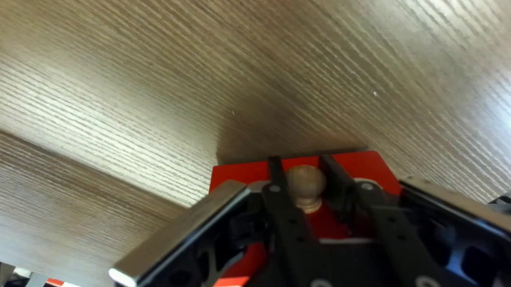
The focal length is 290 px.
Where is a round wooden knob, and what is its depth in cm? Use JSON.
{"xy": [306, 176], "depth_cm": 16.1}
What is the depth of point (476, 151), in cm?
21.4
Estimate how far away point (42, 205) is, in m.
0.237
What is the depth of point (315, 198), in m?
0.158
